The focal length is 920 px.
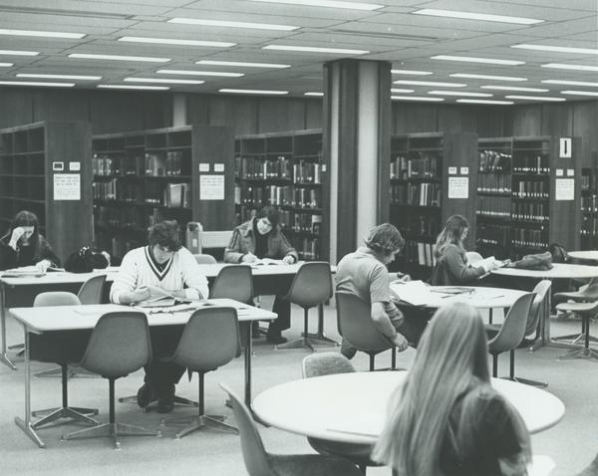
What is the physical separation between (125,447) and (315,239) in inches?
272

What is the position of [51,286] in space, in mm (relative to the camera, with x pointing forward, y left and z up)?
(7695, 2067, -403)

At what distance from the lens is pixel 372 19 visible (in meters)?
8.04

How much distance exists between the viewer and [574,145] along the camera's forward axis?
11.2 meters

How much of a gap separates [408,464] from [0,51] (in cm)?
853

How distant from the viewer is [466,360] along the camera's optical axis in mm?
2734

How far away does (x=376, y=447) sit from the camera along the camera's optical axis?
114 inches

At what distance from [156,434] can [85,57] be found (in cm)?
614

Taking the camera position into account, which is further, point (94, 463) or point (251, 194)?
point (251, 194)

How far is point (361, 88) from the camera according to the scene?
10.7 m

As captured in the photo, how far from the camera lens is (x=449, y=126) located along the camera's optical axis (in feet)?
58.0

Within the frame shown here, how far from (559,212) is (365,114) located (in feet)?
9.26

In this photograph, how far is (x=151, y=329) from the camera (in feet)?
19.5

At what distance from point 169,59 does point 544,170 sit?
4821 millimetres

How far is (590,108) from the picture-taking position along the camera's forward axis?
16.4 metres

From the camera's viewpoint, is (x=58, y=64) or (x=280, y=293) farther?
(x=58, y=64)

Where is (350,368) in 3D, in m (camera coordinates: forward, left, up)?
(4.39, -0.24, -0.62)

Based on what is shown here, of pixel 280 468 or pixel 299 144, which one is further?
pixel 299 144

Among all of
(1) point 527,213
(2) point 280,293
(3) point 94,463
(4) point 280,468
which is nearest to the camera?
(4) point 280,468

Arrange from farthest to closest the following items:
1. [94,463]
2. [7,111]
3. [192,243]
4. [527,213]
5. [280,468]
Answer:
[7,111] → [527,213] → [192,243] → [94,463] → [280,468]

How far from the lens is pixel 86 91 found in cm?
1512

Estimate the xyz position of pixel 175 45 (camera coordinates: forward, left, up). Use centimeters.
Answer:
(968, 129, 202)

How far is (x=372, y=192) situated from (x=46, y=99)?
6.67m
